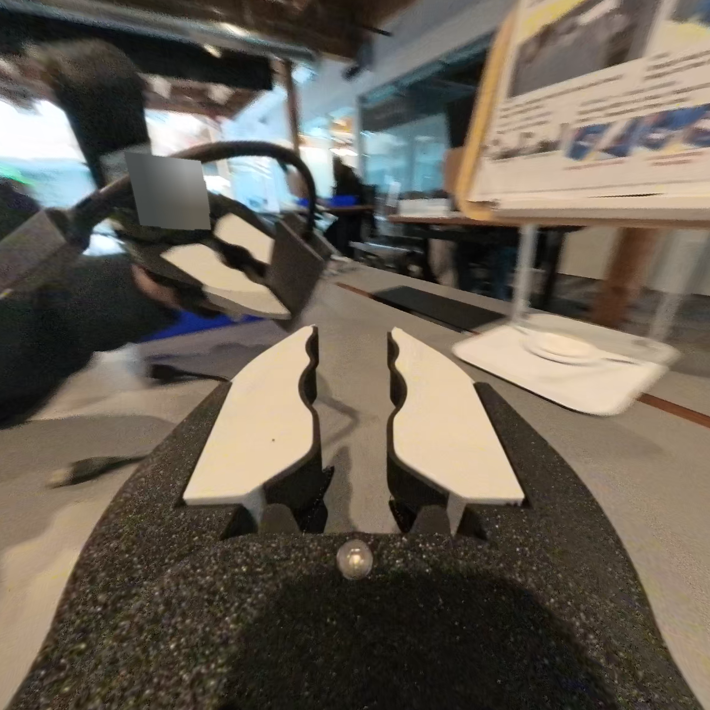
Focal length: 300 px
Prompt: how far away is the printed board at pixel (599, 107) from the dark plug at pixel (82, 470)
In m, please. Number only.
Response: 0.540

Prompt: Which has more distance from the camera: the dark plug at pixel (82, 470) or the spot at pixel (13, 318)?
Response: spot at pixel (13, 318)

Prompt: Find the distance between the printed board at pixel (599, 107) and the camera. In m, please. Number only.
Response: 0.280

